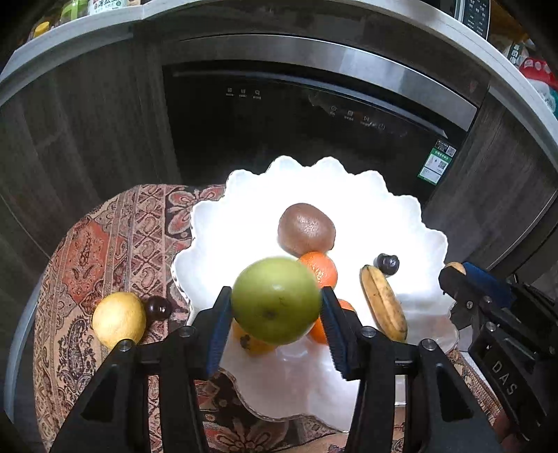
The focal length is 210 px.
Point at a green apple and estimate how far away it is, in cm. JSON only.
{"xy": [276, 300], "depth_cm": 8.8}
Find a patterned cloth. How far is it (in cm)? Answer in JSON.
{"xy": [104, 251], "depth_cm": 22.4}
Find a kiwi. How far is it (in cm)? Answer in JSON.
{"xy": [306, 228], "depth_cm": 21.0}
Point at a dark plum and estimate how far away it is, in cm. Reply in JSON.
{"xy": [386, 263], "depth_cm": 22.3}
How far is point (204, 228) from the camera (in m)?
0.195
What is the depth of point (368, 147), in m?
0.322
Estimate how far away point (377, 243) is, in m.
0.253
